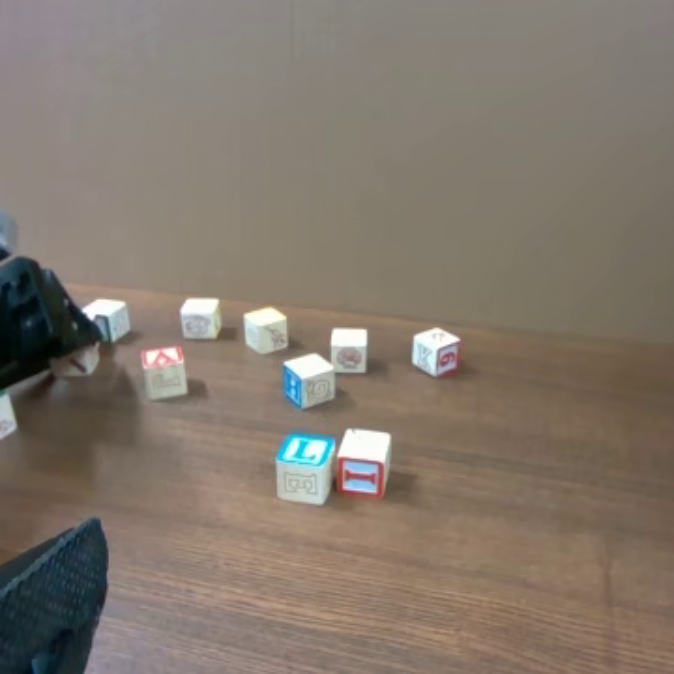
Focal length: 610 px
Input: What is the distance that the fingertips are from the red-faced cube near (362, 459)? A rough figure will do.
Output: 29cm
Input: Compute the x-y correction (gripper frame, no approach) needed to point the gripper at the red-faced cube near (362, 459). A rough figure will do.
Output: 2cm left, 15cm down
